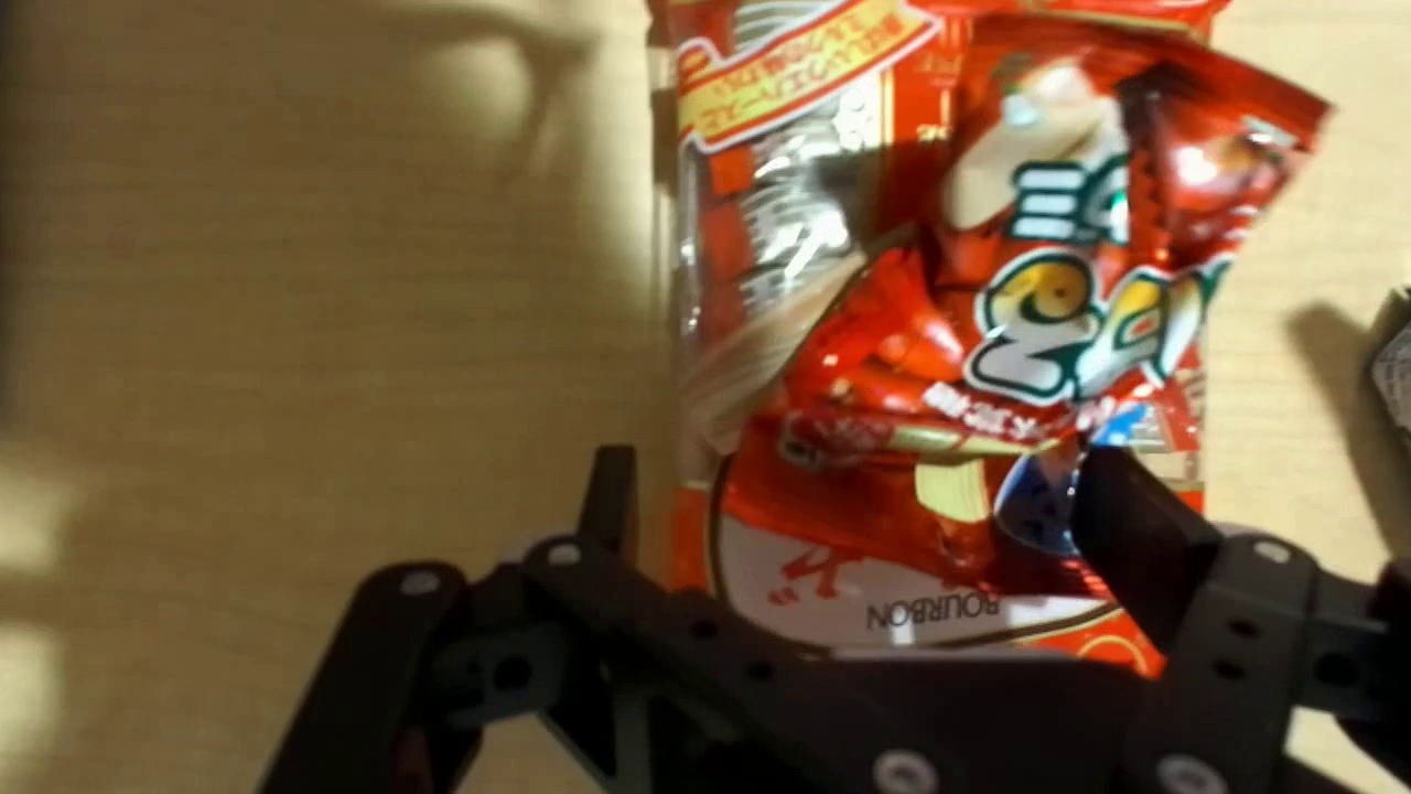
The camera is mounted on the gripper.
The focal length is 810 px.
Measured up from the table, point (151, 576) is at 0.0 centimeters.
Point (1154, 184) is 7.1 centimeters above the table.
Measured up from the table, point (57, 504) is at 0.0 centimeters.
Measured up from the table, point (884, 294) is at 4.6 centimeters.
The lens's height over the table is 20.5 centimeters.
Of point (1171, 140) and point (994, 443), point (994, 443) is lower.
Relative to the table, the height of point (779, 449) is 3.3 centimeters.
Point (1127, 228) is 6.8 centimeters above the table.
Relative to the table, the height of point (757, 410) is 3.1 centimeters.
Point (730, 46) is 3.1 centimeters above the table.
